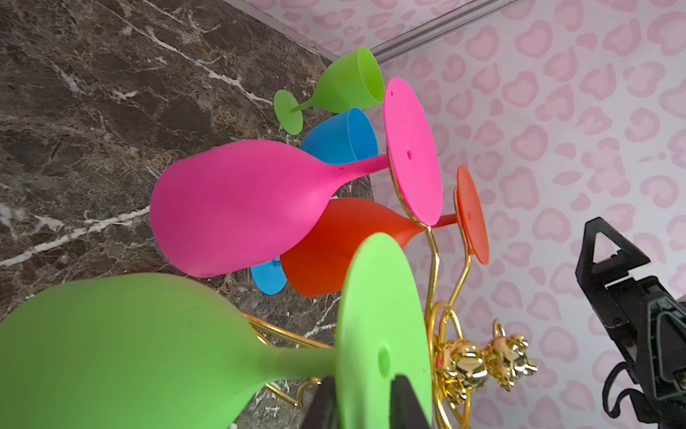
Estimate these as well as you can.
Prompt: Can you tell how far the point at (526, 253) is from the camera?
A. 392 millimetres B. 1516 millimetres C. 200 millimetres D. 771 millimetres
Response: D. 771 millimetres

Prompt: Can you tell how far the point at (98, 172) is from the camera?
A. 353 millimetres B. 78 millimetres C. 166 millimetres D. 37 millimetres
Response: A. 353 millimetres

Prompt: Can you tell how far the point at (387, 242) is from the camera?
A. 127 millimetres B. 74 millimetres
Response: A. 127 millimetres

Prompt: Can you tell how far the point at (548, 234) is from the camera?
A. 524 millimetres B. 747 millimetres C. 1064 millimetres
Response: B. 747 millimetres

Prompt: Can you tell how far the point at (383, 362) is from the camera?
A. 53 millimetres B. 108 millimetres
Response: B. 108 millimetres

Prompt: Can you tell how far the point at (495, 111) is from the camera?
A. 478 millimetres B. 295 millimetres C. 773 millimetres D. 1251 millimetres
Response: C. 773 millimetres

